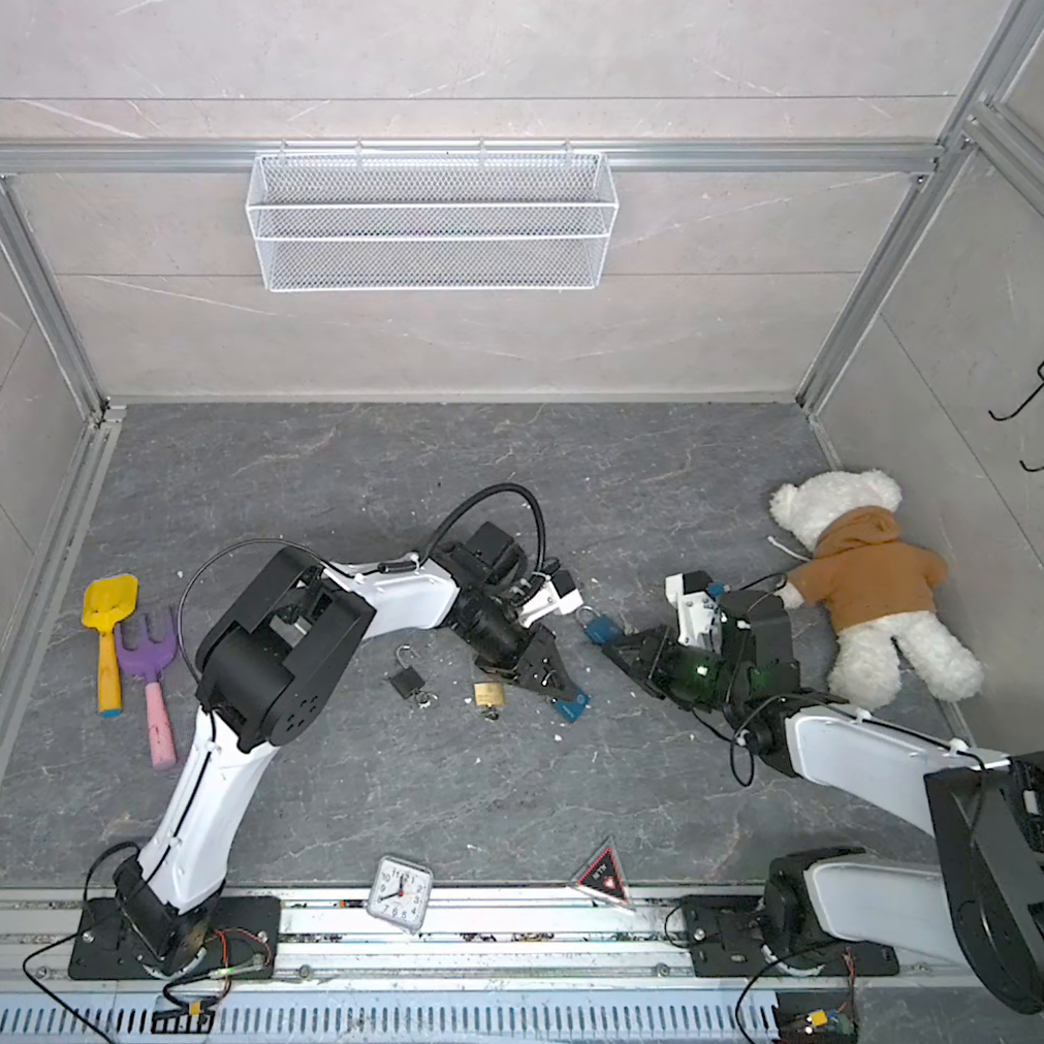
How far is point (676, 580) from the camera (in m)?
0.873
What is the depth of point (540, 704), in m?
0.911
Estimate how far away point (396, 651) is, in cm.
94.7
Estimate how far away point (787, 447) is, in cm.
118.2
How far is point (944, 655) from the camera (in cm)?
91.0
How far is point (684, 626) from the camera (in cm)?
82.7
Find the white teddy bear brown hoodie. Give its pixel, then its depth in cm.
(875, 588), 94.7 cm
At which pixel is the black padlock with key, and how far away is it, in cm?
(409, 684), 91.7 cm
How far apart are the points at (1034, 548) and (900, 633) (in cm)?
16.9
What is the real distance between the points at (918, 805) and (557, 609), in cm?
41.9
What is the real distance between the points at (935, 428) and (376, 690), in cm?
79.9
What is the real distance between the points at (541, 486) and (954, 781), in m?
0.696
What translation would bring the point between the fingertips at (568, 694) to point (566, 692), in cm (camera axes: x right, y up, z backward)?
-0.5, 0.6, 1.1
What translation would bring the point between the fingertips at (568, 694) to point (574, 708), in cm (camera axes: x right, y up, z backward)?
0.6, -1.5, 0.7
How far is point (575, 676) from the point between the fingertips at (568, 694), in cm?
4.7
